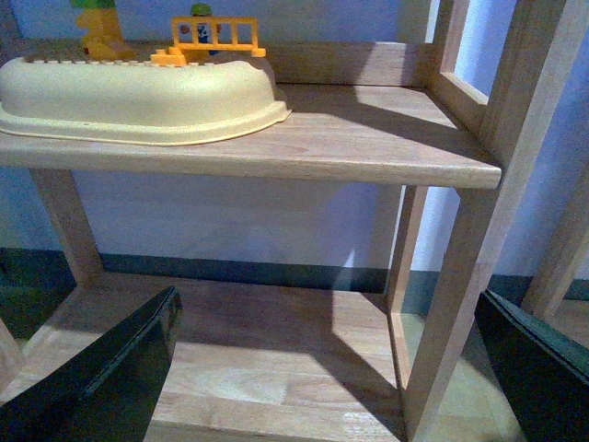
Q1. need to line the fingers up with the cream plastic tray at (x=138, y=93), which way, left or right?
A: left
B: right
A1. A: left

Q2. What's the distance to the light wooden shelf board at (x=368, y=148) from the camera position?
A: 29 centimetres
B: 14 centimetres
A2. A: 29 centimetres

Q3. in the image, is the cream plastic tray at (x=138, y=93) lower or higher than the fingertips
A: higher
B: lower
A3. A: higher

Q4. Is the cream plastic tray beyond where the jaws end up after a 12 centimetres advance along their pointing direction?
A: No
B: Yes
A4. B: Yes

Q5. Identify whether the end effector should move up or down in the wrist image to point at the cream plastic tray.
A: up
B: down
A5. A: up

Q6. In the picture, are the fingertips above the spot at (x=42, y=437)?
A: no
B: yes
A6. B: yes

